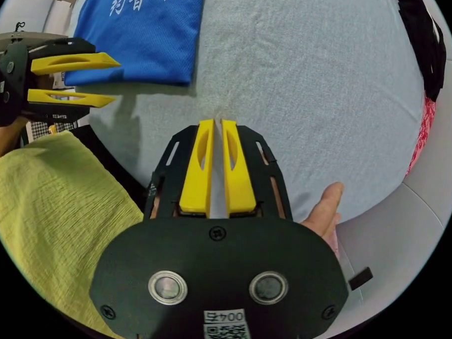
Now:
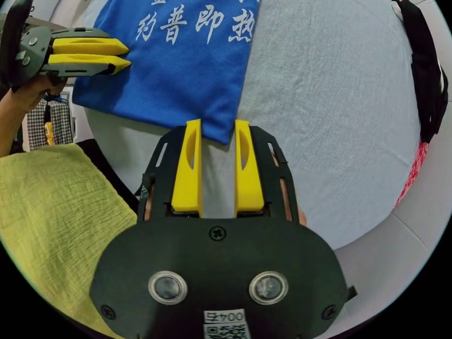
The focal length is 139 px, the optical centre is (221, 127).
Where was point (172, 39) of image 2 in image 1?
[138, 7]
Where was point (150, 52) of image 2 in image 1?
[121, 21]
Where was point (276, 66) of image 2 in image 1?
[231, 7]
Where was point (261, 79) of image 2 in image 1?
[217, 20]
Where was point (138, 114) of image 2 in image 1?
[110, 75]
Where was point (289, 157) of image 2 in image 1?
[261, 94]
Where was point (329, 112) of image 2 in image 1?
[300, 43]
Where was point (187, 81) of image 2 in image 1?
[149, 35]
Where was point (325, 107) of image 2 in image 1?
[294, 38]
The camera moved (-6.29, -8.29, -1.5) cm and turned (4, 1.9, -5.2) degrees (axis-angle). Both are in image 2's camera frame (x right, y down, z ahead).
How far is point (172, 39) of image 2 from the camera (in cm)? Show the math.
Same point in image 1: (138, 7)
Lens distortion: too large to triangulate
Estimated depth ≈ 20.6 cm
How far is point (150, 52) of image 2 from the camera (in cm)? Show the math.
Same point in image 1: (121, 21)
Lens distortion: too large to triangulate
Estimated depth ≈ 21.2 cm
